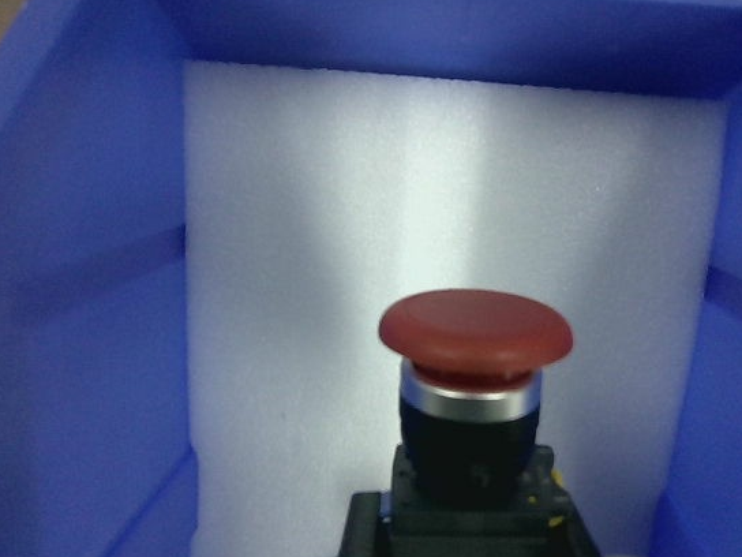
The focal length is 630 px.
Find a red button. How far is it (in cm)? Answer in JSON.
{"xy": [486, 339], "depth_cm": 12.5}
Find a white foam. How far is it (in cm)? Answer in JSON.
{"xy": [347, 193], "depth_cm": 20.9}
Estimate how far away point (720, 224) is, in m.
0.201
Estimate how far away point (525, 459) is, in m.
0.137
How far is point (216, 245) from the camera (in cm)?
21.4
